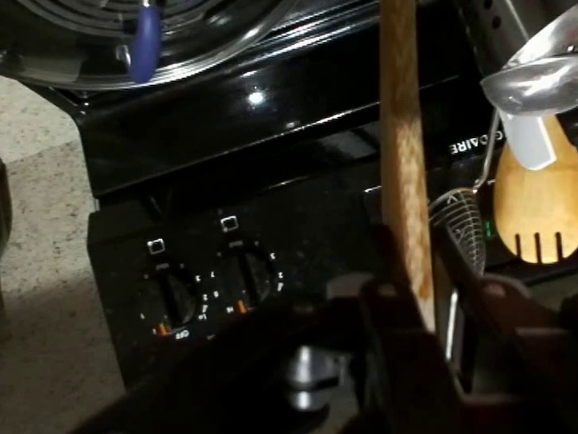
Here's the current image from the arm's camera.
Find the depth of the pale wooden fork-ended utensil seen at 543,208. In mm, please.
382 mm.
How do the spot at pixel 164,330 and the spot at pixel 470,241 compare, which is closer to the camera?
The spot at pixel 470,241.
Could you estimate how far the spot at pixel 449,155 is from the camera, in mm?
498 mm.
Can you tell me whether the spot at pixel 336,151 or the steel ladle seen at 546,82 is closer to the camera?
The steel ladle seen at 546,82.
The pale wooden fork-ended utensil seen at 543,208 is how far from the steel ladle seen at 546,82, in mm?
116 mm.
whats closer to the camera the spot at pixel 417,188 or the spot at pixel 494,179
The spot at pixel 417,188.
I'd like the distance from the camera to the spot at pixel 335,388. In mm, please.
126 mm.
